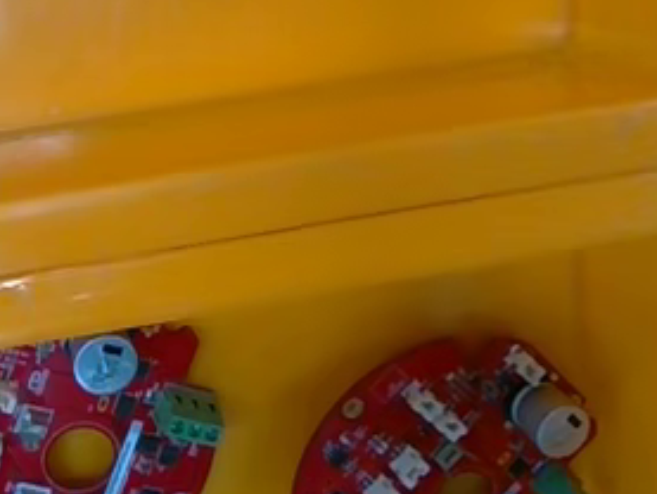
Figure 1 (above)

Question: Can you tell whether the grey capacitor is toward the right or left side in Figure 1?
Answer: right

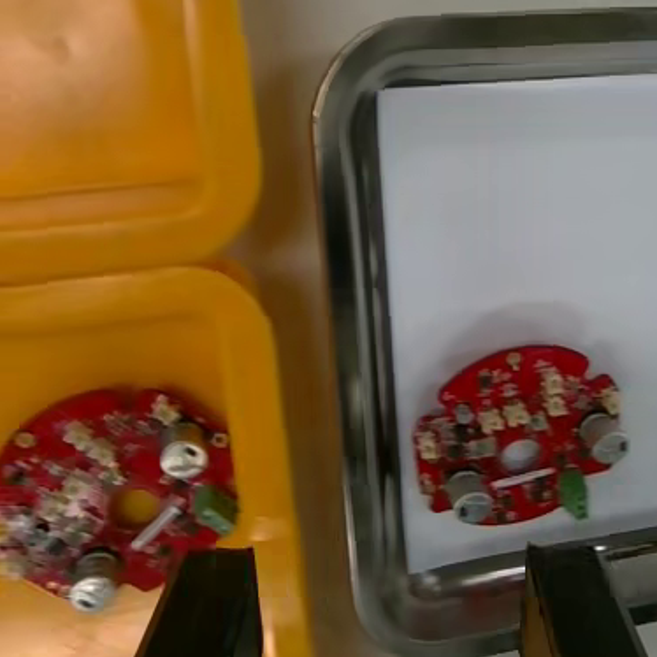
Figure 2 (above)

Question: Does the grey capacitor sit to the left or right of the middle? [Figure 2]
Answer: right

